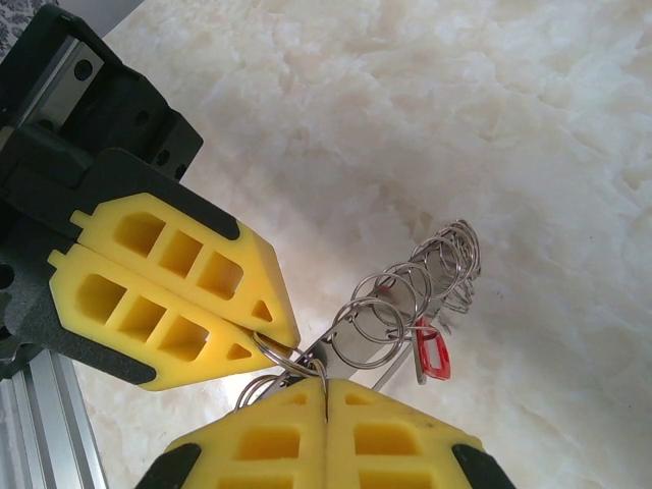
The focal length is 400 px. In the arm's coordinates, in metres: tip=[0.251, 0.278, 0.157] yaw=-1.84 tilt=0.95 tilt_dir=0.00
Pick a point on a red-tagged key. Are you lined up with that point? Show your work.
Red-tagged key: pixel (431, 346)
Going straight down, the gripper lands at: (423, 422)
Offset right in the picture ≈ 0.019 m
Offset up in the picture ≈ 0.023 m
Picture right, in the arm's axes = (cos(yaw), sin(yaw)) = (cos(-1.84), sin(-1.84)) = (-0.266, -0.964)
Picture up, in the arm's axes = (-sin(yaw), cos(yaw)) = (0.964, -0.266)
Move = offset right × picture right + offset up × picture up = 0.019 × (-0.266, -0.964) + 0.023 × (0.964, -0.266) = (0.017, -0.024) m
Goal = tip + move = (0.251, 0.278) + (0.017, -0.024) = (0.268, 0.254) m
Distance to move = √(0.017² + (-0.024)²) = 0.029 m
Lined up (within 0.02 m)? 0.029 ≥ 0.02, so no
